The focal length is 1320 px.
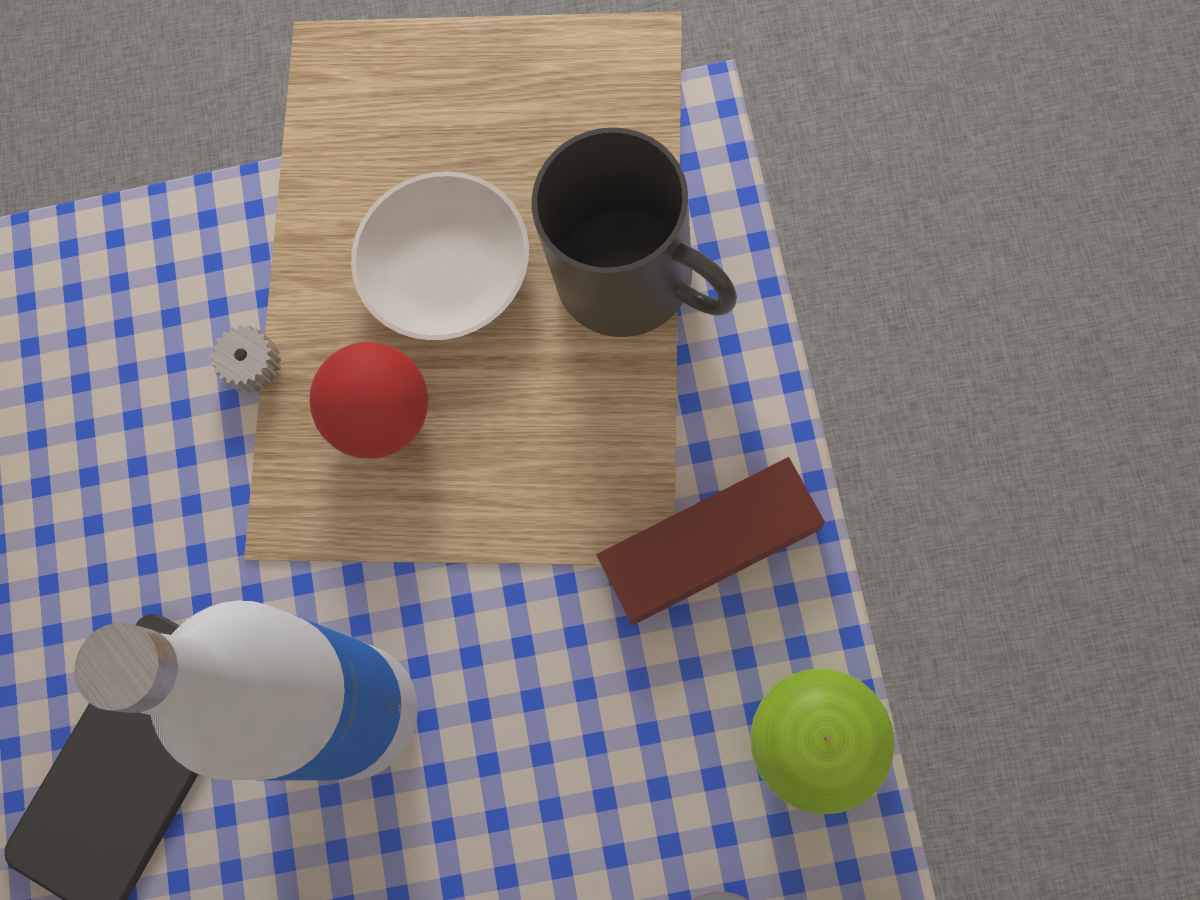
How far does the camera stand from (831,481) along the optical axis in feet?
2.478

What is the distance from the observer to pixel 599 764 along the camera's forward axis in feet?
2.390

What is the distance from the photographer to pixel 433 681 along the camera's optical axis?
74.8 cm

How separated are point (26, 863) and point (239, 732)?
0.956 ft

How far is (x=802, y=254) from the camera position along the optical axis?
68.08 inches

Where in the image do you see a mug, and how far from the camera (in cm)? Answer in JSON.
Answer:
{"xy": [618, 224], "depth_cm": 79.9}

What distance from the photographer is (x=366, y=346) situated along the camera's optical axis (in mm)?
739

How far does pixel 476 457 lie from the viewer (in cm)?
77.5

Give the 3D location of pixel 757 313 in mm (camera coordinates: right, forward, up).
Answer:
(93, 784, 81)

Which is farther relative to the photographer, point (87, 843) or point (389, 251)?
point (389, 251)

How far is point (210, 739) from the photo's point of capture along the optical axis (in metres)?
0.528

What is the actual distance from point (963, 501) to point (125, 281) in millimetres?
1110

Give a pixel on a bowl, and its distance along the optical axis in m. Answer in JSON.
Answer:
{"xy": [440, 255], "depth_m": 0.804}

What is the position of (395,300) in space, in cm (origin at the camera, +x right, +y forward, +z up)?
(-12.3, 79.5, 9.0)

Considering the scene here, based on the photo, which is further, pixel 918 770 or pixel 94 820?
pixel 918 770

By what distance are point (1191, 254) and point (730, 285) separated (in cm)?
120.0

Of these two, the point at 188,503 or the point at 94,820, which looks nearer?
the point at 94,820

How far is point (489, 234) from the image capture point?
0.803 metres

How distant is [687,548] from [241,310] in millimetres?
315
